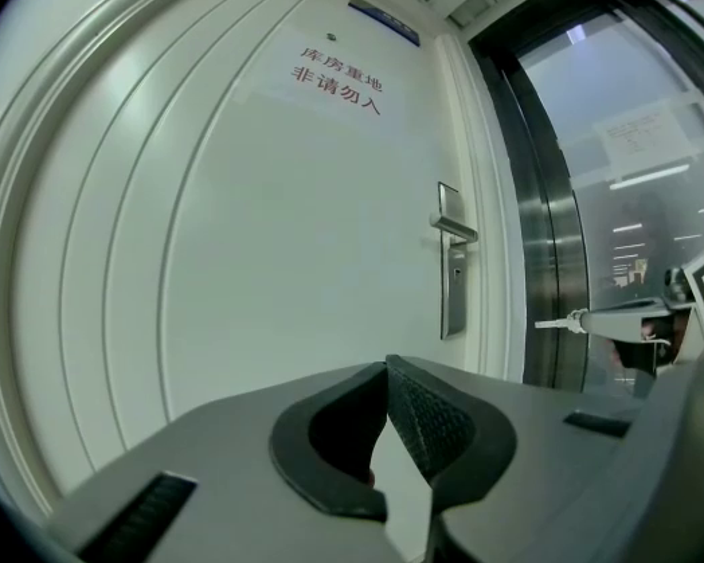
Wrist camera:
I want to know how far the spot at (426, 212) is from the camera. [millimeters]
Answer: 363 mm
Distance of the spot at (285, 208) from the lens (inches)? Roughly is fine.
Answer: 10 in
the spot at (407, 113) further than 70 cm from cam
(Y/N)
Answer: N
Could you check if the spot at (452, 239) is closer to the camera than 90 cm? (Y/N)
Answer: Y
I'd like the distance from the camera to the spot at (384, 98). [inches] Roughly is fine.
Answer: 13 in
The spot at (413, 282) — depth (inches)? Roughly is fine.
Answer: 13 in
